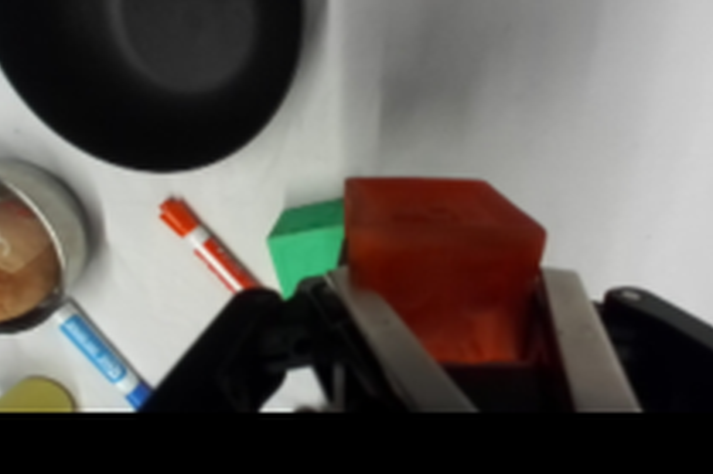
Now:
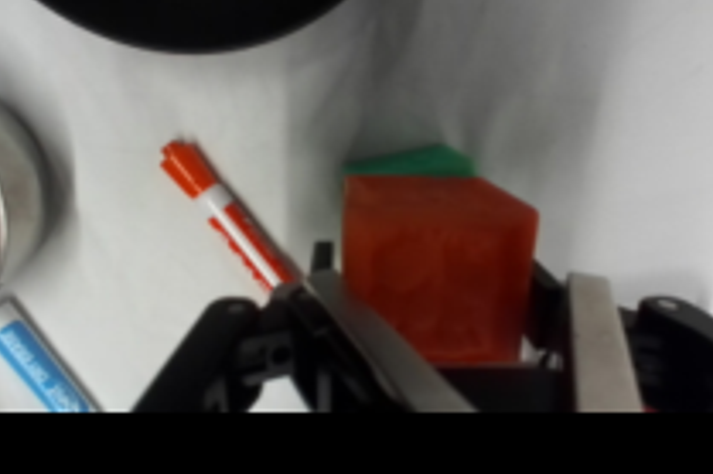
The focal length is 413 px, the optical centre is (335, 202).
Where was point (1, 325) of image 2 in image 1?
[65, 318]
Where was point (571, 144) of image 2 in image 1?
hidden
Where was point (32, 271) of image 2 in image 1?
[82, 282]
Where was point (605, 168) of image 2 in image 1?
hidden
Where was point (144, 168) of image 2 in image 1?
[149, 218]
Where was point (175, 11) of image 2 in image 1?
[158, 128]
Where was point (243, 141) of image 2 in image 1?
[214, 196]
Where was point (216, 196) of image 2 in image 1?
[198, 234]
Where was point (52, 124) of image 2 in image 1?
[87, 188]
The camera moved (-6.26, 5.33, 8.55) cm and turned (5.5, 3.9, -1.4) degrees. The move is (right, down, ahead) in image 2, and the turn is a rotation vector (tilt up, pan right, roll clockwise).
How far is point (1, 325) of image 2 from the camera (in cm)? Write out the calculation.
In image 1: (65, 318)
Lens distortion: small
Without the rotation = (65, 318) rotated by (-5.5, -3.9, 1.4) degrees = (9, 362)
Disparity in y = 362 - 325 = 37 px
Pixels from centre = 362 - 202 = 160 px
Depth = (focal length * move down - pixels from centre * move ahead) / disparity = (413 * 5.33 - 160 * 8.55) / 37 = (2201.29 - 1368) / 37 = 833.29 / 37 = 22.5 cm
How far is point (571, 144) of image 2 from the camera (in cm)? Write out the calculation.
In image 1: hidden, so can't triangulate
Depth ~ 20.7 cm
